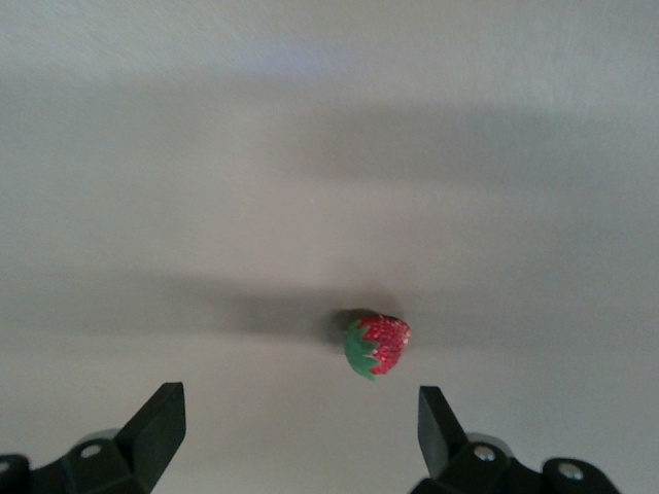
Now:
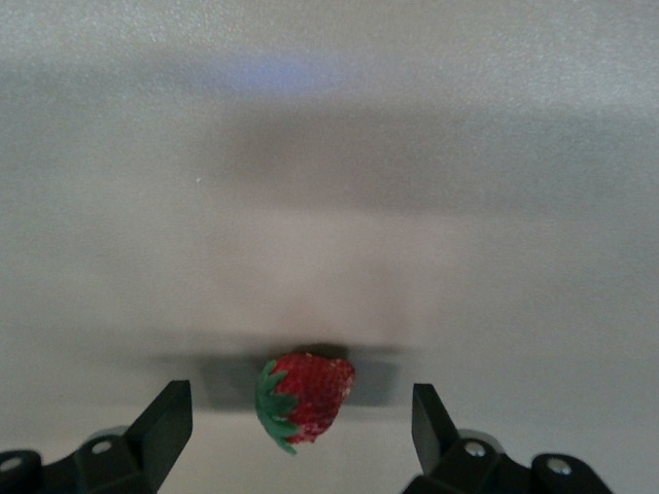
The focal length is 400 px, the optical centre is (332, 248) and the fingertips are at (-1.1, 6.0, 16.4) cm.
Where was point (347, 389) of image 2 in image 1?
[406, 339]
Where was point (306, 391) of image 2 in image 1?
[382, 339]
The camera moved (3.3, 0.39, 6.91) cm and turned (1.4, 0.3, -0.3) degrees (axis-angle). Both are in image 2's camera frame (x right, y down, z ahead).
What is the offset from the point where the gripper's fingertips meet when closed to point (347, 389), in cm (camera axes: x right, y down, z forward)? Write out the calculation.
Same point in image 1: (406, 339)
Lens distortion: small
With the camera's turn undone = (406, 339) rotated by (-1.4, -0.3, 0.3) degrees = (404, 350)
Parallax in x = 404 - 347 = 57 px
Pixels from centre = 404 - 332 = 72 px
Depth = (focal length × move right - pixels from centre × move ahead) / parallax = (400 × 3.3 - 72 × 6.91) / 57 = (1320 - 497.52) / 57 = 822.48 / 57 = 14.4 cm
Right of the camera = (x - centre x) × depth / focal length = (347 - 332) × 14.4 / 400 = 0.5 cm
Down from the camera = (y - centre y) × depth / focal length = (389 - 248) × 14.4 / 400 = 5.1 cm
From the fingertips = (right, down, depth) - fingertips = (0.5, 5.1, 14.4) - (-1.1, 6.0, 16.4) = (1.6, -0.9, -2.0) cm
If I closed now, would that point be between the fingertips? maybe
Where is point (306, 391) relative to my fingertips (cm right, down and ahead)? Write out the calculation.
Same point in image 1: (382, 339)
Lens distortion: small
With the camera's turn undone = (382, 339) rotated by (-1.4, -0.3, 0.3) degrees = (380, 350)
Parallax in x = 380 - 306 = 74 px
Pixels from centre = 380 - 332 = 48 px
Depth = (focal length × move right - pixels from centre × move ahead) / parallax = (400 × 3.3 - 48 × 6.91) / 74 = (1320 - 331.68) / 74 = 988.32 / 74 = 13.4 cm
Right of the camera = (x - centre x) × depth / focal length = (306 - 332) × 13.4 / 400 = -0.9 cm
Down from the camera = (y - centre y) × depth / focal length = (391 - 248) × 13.4 / 400 = 4.8 cm
From the fingertips = (right, down, depth) - fingertips = (-0.9, 4.8, 13.4) - (-1.1, 6.0, 16.4) = (0.2, -1.2, -3.0) cm
If I closed now, would that point be between the fingertips? maybe
